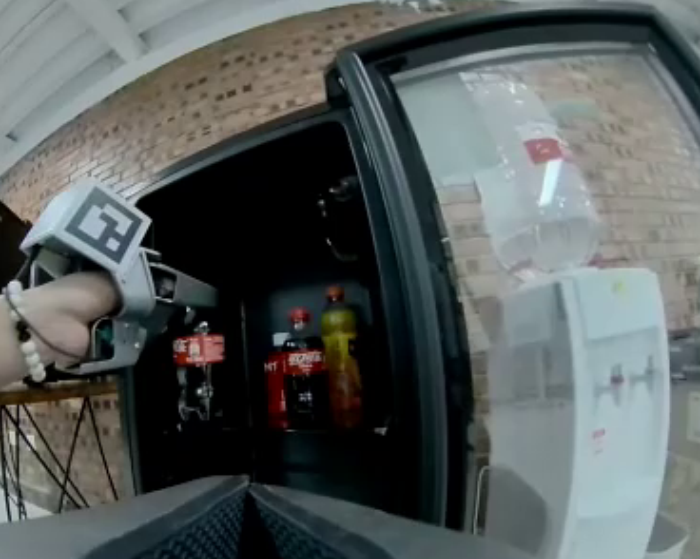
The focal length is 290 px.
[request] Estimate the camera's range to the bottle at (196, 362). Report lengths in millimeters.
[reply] 238
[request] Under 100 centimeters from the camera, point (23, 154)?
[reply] no
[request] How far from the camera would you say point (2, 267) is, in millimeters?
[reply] 424
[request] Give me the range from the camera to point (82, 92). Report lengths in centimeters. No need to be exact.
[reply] 139
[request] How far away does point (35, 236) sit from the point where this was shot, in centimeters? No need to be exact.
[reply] 14
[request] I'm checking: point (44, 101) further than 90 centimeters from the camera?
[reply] yes
